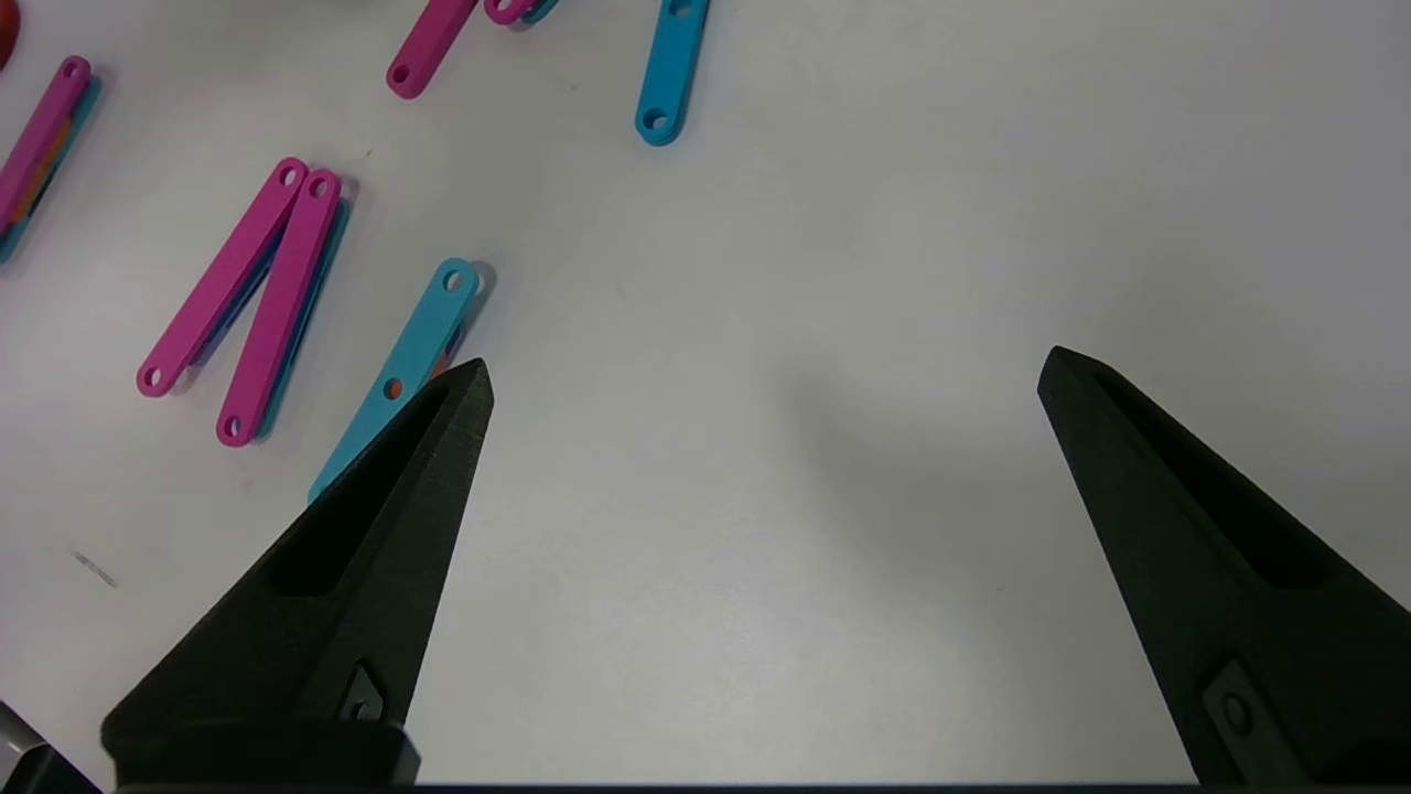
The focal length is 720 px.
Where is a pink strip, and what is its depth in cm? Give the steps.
Position in the image: (243, 251)
Opposite edges: (146, 395), (302, 164)
Apparent size = √((302 - 146)² + (395 - 164)²) = 279 px
True size ≈ 12.8 cm
Depth = focal length × true size / apparent size = 720 × 12.8 / 279 = 33.0 cm
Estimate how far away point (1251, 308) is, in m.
0.22
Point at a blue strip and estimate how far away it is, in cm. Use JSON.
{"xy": [438, 321], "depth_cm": 28.9}
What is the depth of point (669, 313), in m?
0.27
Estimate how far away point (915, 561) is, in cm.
23.3
